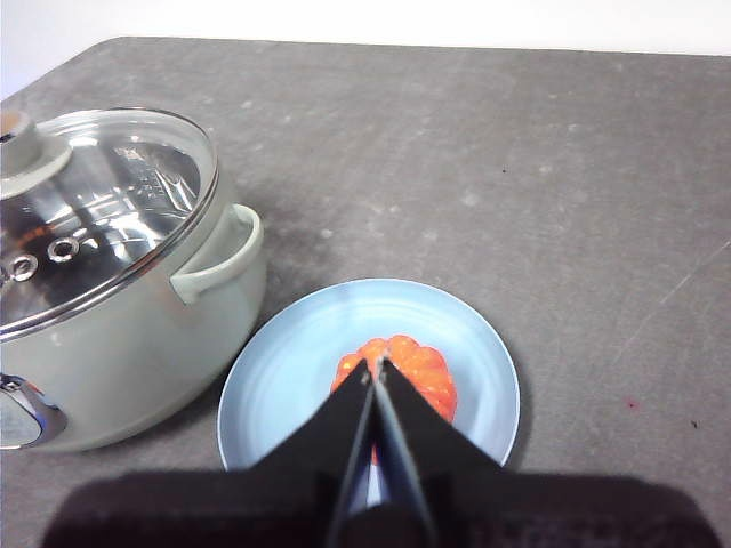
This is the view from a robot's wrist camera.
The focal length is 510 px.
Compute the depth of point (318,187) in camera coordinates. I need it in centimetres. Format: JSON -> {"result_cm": 54.8}
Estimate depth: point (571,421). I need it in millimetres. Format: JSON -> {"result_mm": 338}
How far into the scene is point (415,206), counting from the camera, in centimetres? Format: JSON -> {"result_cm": 50.9}
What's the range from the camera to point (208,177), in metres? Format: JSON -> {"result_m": 0.341}
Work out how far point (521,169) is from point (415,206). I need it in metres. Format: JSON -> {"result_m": 0.118}
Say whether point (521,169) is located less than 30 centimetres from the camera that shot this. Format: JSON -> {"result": false}
